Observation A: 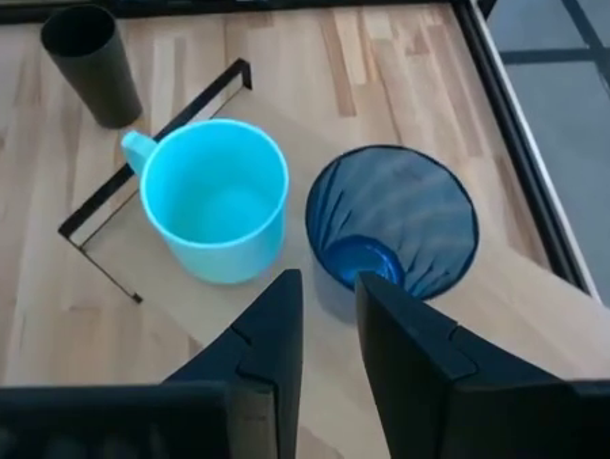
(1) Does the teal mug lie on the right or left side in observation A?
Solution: left
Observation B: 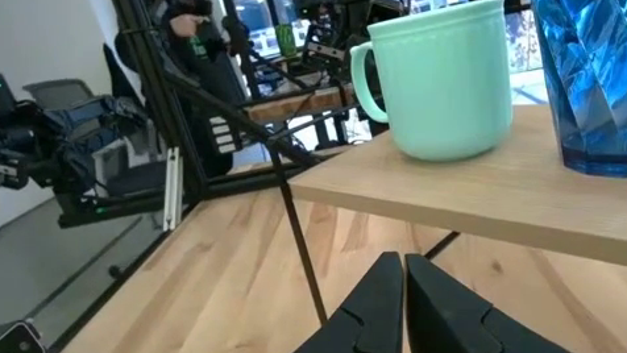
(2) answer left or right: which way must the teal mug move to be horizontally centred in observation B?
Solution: left
